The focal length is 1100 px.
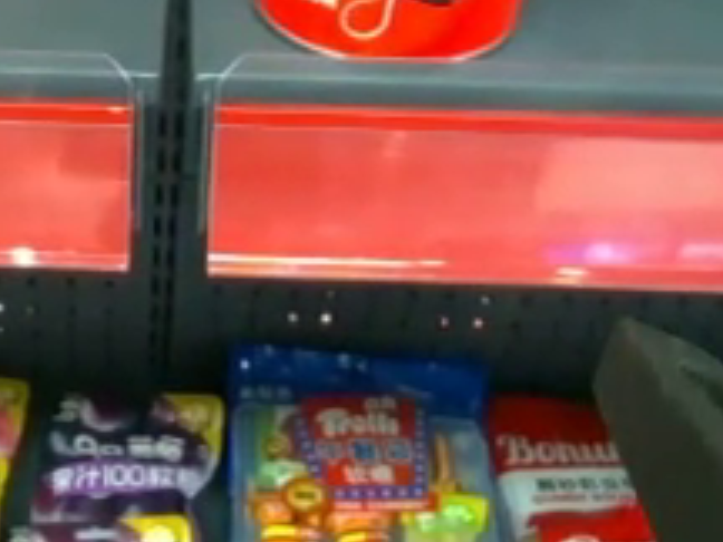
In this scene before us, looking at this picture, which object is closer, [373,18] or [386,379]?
[373,18]

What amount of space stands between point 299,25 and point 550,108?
61 mm

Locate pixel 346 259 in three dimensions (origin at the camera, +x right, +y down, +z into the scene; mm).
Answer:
(-4, -2, 265)

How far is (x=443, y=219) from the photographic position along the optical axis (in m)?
0.263

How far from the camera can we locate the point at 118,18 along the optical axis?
27.3 centimetres

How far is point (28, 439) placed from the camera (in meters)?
0.651

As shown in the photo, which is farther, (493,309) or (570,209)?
(493,309)

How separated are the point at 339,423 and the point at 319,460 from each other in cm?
3.0

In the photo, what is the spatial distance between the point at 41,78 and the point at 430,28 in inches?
3.51

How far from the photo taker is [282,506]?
0.617 m

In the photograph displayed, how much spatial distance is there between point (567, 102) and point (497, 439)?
1.528 feet

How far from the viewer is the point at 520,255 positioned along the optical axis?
26.9 cm

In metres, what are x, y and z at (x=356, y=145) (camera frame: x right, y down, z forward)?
(-0.002, -0.027, 0.256)

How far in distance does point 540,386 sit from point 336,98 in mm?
532

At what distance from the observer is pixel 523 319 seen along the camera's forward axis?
2.386ft

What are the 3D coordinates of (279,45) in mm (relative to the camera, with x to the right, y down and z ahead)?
(-21, -53, 270)

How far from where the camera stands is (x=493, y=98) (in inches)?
10.41

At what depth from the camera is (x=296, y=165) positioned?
25.8 cm

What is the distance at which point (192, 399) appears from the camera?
0.674 meters

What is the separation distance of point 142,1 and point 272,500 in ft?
1.283
